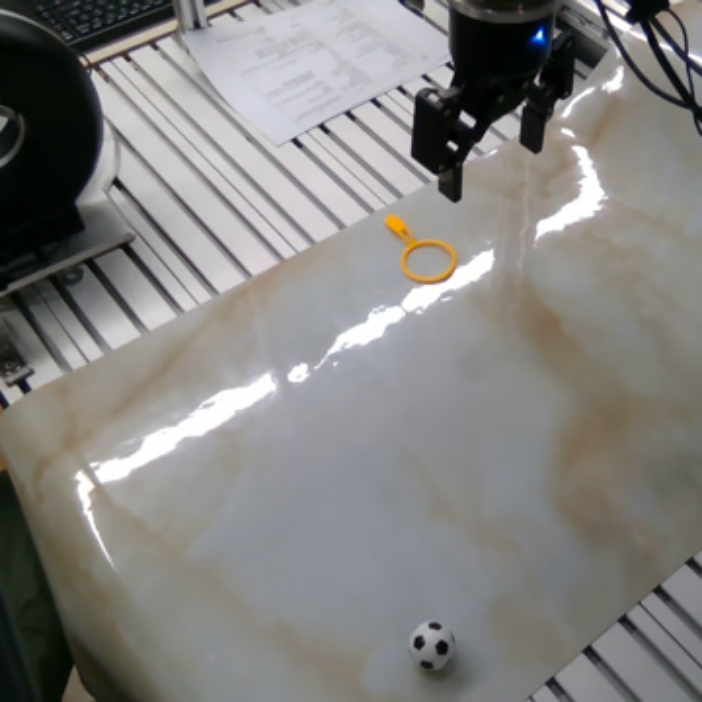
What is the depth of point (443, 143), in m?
0.662
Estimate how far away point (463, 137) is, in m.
0.676
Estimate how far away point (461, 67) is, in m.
0.642
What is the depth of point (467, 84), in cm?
64.7
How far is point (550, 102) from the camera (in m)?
0.723
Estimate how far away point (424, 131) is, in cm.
66.0
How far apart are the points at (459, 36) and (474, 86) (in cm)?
3.8
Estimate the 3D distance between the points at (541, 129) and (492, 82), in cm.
9.3
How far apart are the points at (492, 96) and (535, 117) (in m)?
0.085
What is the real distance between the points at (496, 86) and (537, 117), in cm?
8.2
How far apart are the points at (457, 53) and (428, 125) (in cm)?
5.4
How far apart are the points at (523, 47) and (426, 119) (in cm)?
8.8
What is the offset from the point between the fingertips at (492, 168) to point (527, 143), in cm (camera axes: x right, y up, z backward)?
3.0, 2.5, -1.6
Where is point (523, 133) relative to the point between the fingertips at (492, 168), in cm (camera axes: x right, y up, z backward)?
2.7, 3.2, -1.3
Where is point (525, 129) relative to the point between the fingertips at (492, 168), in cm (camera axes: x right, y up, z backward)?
2.8, 3.4, -0.9
